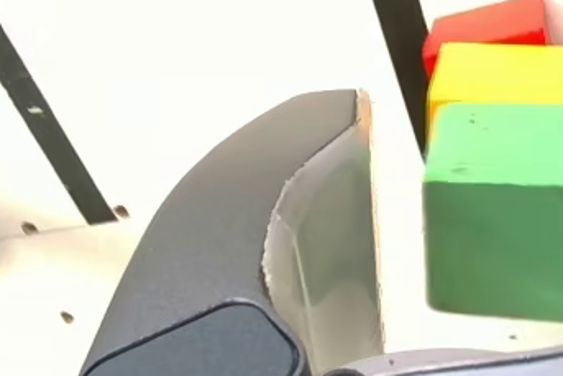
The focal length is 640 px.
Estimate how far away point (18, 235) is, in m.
0.361
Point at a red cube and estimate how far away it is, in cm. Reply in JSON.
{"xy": [512, 20], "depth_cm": 22.2}
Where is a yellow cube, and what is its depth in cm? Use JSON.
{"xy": [473, 73], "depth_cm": 19.1}
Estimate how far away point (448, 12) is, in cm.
24.6
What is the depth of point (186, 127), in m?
0.299
